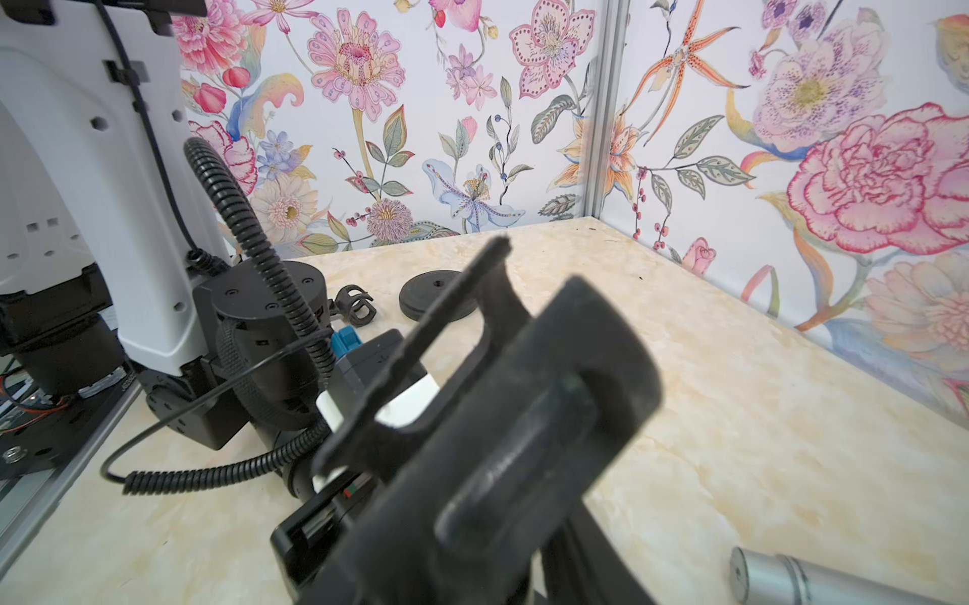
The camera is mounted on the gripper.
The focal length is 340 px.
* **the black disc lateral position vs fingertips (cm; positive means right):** -7
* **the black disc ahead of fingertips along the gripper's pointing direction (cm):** 37
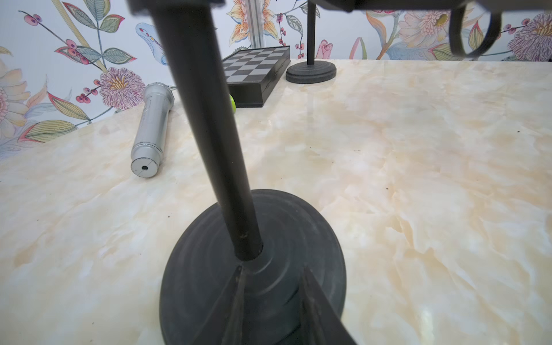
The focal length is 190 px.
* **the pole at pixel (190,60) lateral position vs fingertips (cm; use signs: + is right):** -2
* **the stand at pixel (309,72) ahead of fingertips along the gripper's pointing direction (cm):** 39
